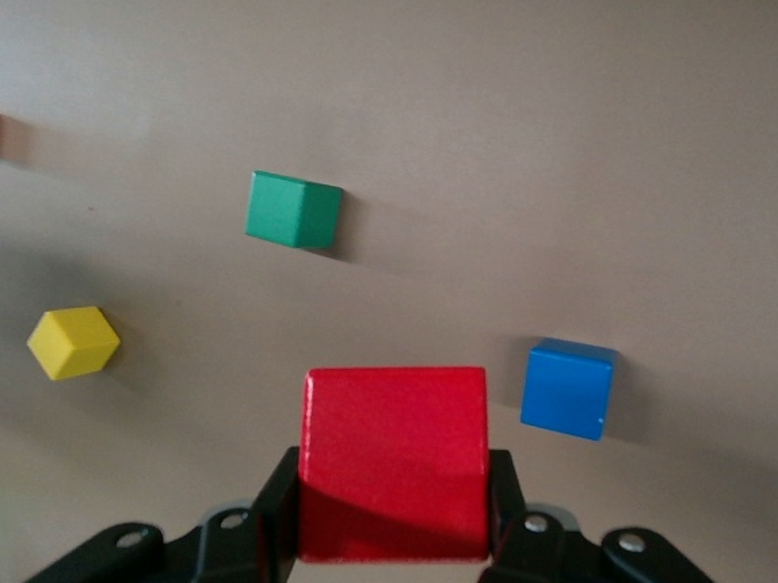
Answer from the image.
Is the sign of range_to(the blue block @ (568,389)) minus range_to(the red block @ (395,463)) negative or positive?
positive
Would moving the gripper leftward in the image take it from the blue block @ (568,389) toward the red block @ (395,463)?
yes
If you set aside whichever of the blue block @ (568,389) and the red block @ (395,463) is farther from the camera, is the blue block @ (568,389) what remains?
no
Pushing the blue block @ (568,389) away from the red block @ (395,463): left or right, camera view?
right
